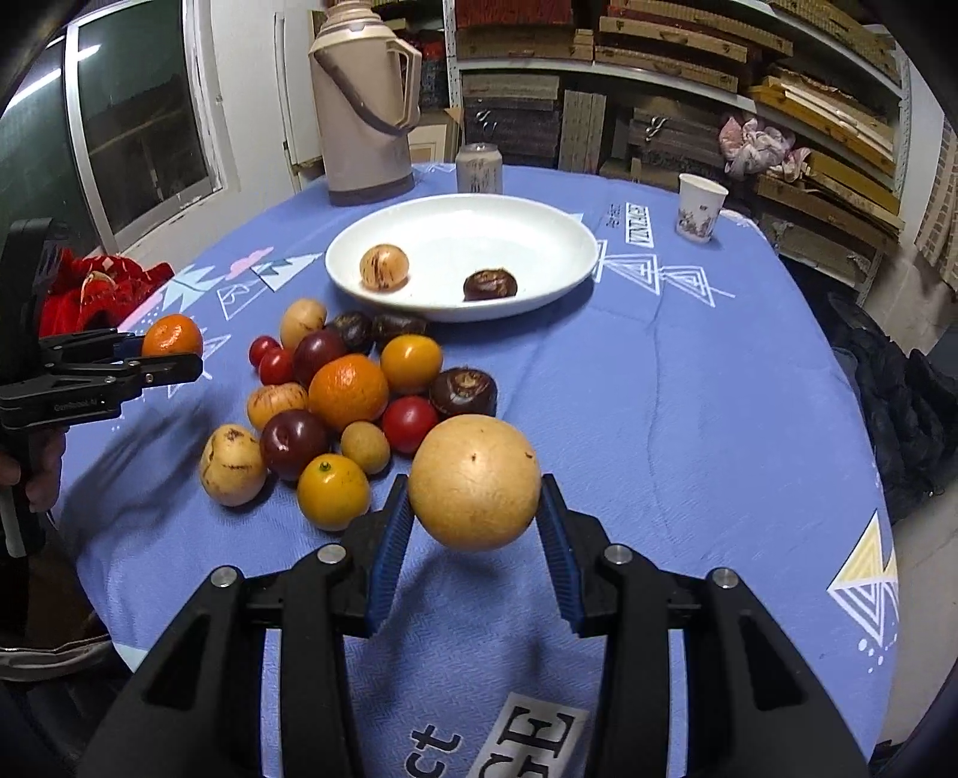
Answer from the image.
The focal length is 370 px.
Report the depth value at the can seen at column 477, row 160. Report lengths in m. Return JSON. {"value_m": 0.417}
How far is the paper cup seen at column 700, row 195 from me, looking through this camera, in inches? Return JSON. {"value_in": 14.0}
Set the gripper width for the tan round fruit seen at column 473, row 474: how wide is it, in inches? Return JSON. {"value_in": 1.6}
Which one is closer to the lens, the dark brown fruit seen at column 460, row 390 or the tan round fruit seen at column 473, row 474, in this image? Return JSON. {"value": "tan round fruit"}
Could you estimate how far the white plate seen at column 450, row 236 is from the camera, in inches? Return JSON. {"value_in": 15.3}
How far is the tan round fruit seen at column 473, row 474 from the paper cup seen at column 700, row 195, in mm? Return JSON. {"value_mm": 478}
